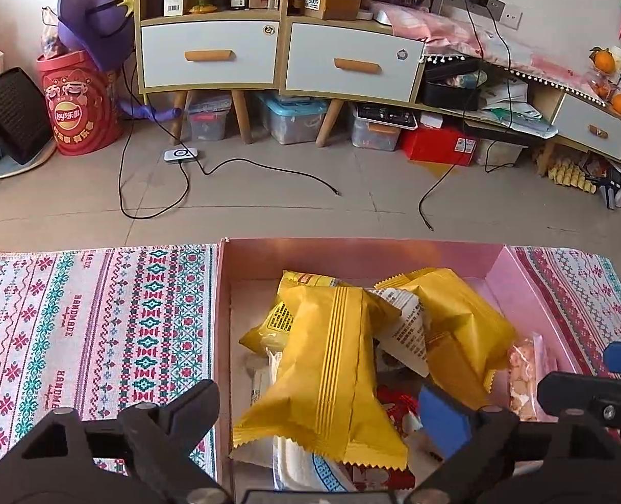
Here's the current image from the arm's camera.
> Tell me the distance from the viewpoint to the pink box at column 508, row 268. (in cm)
~31.2 centimeters
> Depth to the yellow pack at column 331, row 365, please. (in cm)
~15.3 centimeters
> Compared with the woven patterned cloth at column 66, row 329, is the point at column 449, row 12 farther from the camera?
Yes
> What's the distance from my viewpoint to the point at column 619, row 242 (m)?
~1.127 meters
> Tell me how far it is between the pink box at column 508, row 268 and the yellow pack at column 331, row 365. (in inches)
~9.3 inches
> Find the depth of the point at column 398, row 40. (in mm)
~904 millimeters
